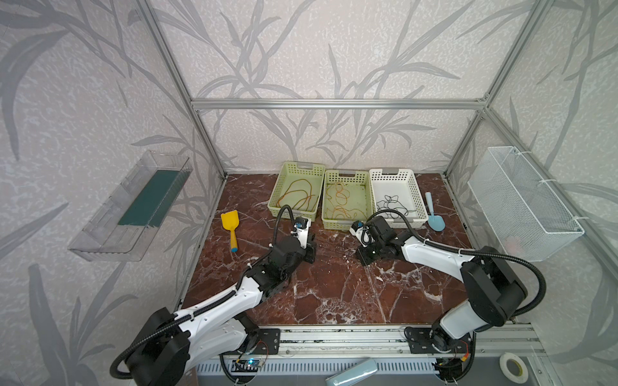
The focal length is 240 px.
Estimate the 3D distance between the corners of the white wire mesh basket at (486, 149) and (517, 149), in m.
0.095
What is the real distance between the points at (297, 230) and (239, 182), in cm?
64.3
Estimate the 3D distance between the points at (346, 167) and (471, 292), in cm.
86.7
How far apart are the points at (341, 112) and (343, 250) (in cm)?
58.6
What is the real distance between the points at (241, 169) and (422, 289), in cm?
101.3
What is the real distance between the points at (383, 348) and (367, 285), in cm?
19.8
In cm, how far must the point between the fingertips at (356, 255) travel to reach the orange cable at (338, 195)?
33.5
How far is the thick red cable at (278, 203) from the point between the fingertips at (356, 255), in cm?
43.2
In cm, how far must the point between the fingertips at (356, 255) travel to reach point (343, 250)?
7.8
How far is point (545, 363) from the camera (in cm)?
72.3
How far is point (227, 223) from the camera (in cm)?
102.0
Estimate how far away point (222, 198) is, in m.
1.137
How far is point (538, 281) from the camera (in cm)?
44.4
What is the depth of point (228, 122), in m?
1.050
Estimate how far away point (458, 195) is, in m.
1.203
